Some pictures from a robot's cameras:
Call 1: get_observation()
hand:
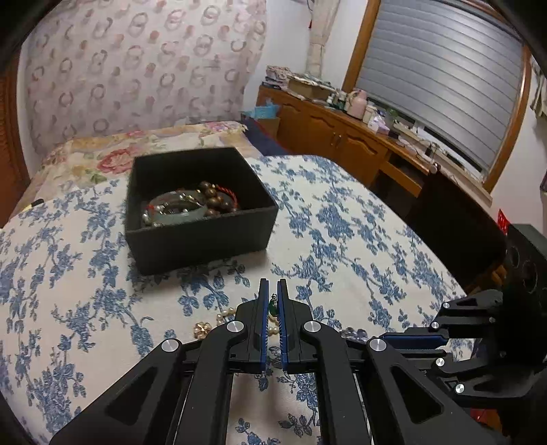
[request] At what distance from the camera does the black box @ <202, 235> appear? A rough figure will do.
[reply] I'd say 16 centimeters.
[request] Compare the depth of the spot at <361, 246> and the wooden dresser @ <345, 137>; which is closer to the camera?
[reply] Pretty sure it's the spot at <361, 246>.
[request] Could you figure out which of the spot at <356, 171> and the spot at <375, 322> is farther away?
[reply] The spot at <356, 171>, it's more distant.
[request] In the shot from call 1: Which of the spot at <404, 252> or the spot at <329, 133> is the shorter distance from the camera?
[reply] That would be the spot at <404, 252>.
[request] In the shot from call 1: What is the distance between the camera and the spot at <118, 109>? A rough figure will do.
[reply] It's about 120 centimeters away.
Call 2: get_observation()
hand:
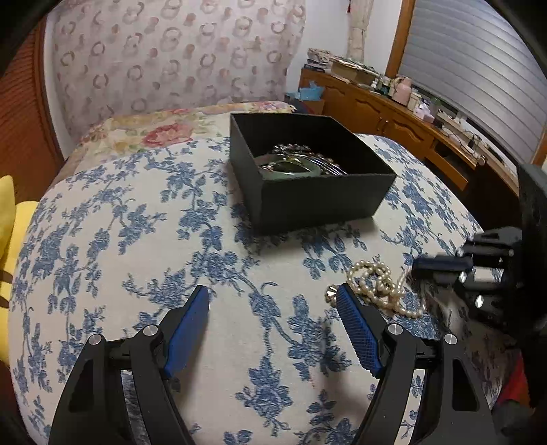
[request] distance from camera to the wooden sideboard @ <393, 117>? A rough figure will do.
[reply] 109 centimeters, roughly.
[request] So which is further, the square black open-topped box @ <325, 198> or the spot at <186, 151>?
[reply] The spot at <186, 151> is farther.
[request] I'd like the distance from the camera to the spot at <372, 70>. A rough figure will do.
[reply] It's roughly 124 centimeters from the lens.
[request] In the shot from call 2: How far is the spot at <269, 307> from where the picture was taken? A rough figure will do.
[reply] Roughly 13 centimeters from the viewpoint.
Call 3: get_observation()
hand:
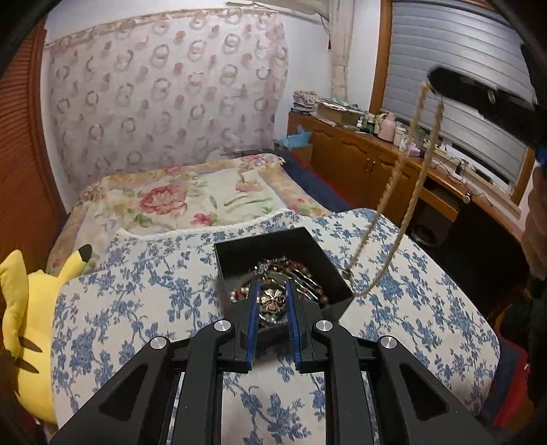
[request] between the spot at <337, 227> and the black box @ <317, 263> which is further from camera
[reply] It's the spot at <337, 227>.
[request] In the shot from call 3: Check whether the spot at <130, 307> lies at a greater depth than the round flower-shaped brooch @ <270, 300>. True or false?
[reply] True
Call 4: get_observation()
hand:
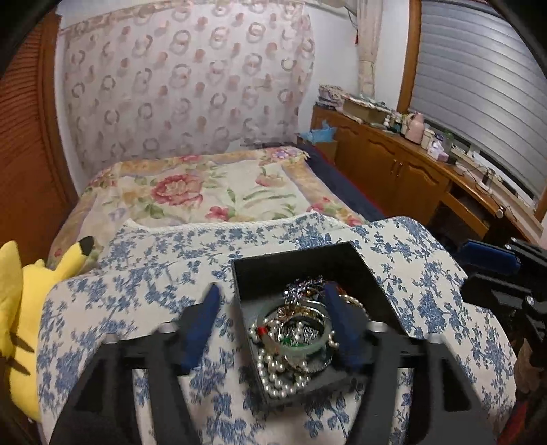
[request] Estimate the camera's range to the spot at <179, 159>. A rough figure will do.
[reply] 110 centimeters, roughly.
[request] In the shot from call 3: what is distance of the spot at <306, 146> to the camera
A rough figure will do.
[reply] The camera is 178 centimeters from the spot at <306, 146>.
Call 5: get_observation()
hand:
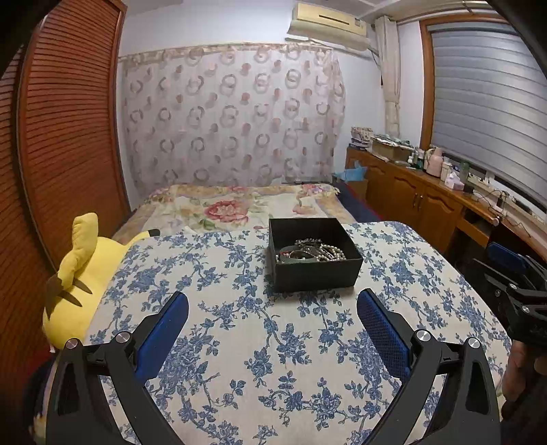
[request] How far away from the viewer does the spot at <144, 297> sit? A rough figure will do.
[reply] Maybe 27 centimeters.
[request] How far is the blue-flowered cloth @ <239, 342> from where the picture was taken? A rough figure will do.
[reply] It's about 23 centimeters away.
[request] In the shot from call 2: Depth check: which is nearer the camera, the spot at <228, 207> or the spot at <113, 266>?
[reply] The spot at <113, 266> is the nearer one.
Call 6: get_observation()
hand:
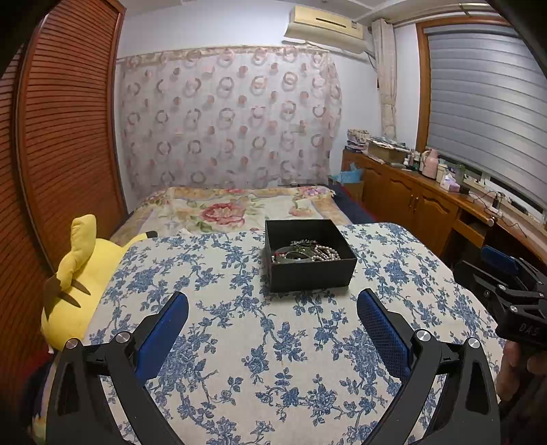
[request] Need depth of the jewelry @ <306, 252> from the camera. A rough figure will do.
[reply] Roughly 37 centimeters from the viewpoint.
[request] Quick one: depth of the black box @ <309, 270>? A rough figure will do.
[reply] Roughly 29 centimeters from the viewpoint.
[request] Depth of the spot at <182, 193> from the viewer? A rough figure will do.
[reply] Somewhere near 131 centimeters.
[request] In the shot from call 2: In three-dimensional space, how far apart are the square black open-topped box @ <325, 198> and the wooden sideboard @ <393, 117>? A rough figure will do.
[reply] Somewhere around 144 centimeters.
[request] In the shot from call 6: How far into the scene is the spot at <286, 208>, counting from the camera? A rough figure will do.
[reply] Around 125 centimeters.
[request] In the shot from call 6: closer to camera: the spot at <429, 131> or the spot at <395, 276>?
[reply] It looks like the spot at <395, 276> is nearer.
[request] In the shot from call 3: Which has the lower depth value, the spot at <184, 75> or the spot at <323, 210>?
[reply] Looks like the spot at <323, 210>.
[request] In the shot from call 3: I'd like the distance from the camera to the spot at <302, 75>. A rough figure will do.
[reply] Roughly 176 centimeters from the viewpoint.
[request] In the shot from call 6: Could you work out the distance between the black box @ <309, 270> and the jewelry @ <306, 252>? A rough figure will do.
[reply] 8 centimeters or so.
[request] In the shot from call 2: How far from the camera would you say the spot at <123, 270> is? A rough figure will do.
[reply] Around 13 centimeters.
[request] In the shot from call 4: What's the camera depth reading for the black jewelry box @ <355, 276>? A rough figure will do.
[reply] Maybe 21 centimeters.
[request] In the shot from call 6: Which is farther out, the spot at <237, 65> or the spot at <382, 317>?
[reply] I'd go with the spot at <237, 65>.
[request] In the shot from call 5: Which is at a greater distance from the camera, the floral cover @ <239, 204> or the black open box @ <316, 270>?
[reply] Looks like the floral cover.
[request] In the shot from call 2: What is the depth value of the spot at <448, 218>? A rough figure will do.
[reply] 24 centimeters, roughly.
